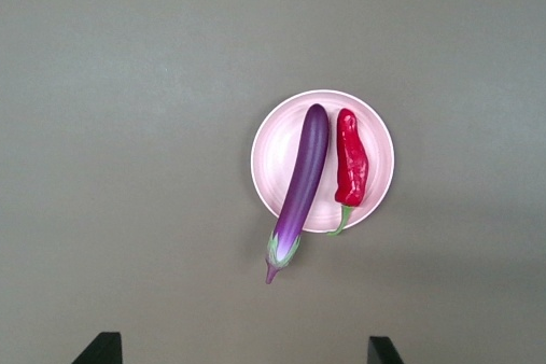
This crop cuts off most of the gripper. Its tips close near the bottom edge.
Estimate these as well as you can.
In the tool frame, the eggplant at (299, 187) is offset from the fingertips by 4.7 cm to the right, 4.8 cm up and 39.0 cm forward.
